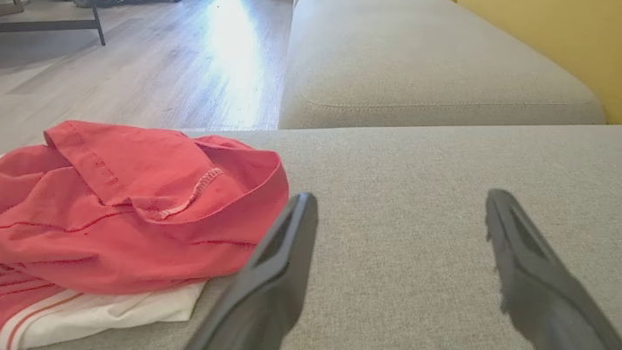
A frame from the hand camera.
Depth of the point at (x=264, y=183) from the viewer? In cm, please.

around 30.3 centimeters

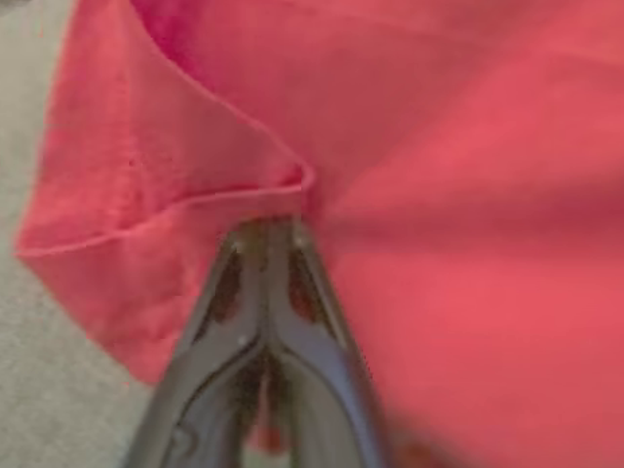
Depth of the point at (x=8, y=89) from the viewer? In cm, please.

around 24.1 centimeters

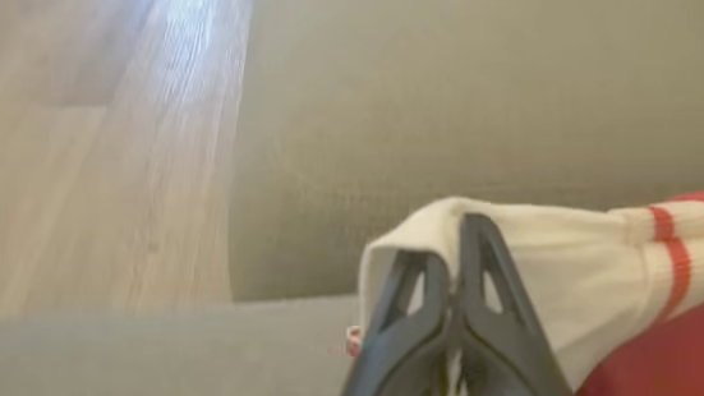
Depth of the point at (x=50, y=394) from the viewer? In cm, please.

around 27.7 centimeters

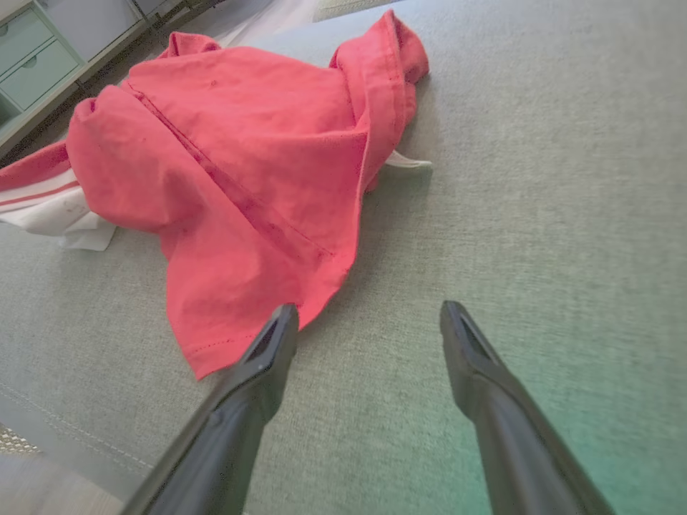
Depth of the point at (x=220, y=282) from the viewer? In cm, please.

around 17.5 centimeters

